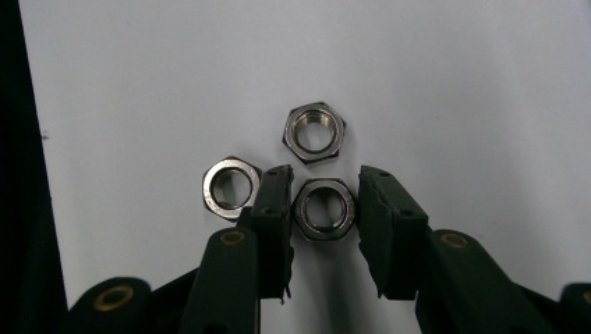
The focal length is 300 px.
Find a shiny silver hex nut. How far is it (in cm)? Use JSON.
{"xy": [230, 166], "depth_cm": 10.8}
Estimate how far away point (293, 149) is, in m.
0.108
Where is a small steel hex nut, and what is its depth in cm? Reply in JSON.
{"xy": [314, 113], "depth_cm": 10.9}
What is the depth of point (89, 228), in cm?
11.5
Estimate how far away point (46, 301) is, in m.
0.116
